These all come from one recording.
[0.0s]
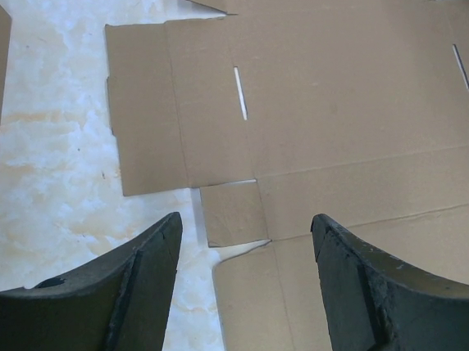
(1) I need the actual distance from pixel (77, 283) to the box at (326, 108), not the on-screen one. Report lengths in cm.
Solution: 30.1
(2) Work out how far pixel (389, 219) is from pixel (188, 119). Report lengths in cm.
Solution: 21.9
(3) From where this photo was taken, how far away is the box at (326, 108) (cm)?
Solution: 32.8
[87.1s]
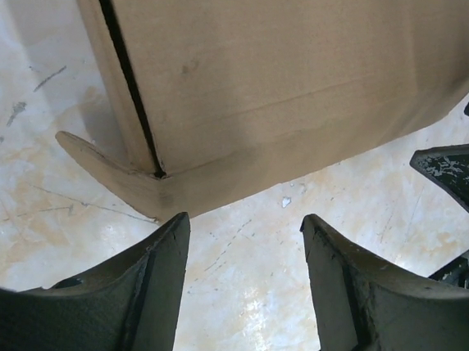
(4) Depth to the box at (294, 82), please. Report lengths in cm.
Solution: 15.1
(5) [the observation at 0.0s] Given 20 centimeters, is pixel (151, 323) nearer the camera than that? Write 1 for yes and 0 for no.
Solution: 1
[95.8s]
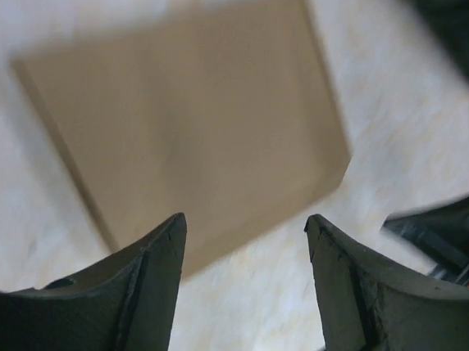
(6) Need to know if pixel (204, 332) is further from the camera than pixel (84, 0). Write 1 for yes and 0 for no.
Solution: 1
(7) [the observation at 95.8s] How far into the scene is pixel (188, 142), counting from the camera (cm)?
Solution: 32.7
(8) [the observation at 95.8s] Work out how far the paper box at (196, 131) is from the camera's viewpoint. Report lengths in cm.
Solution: 33.0
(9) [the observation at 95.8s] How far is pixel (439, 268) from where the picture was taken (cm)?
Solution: 28.4
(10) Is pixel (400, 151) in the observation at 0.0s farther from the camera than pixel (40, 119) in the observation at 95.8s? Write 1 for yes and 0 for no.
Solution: 1
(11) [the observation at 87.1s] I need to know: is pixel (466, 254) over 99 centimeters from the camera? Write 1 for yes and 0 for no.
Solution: 0
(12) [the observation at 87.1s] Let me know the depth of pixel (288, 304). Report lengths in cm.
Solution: 27.1
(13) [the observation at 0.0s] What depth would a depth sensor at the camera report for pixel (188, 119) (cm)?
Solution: 31.6
